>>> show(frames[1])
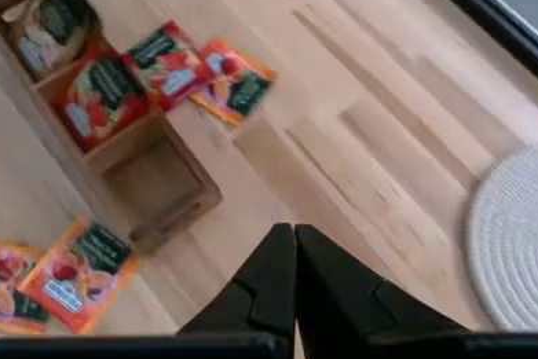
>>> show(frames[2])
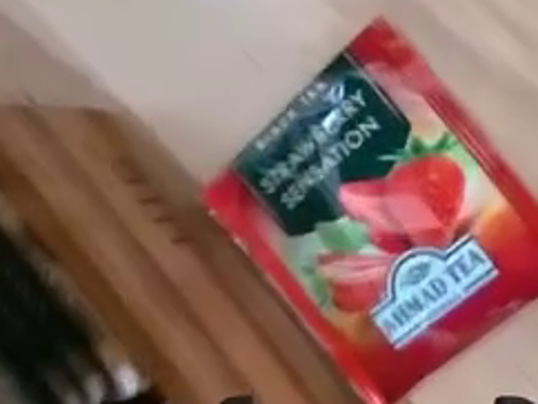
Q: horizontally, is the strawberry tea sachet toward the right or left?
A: Right.
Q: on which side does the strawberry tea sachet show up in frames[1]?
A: Left.
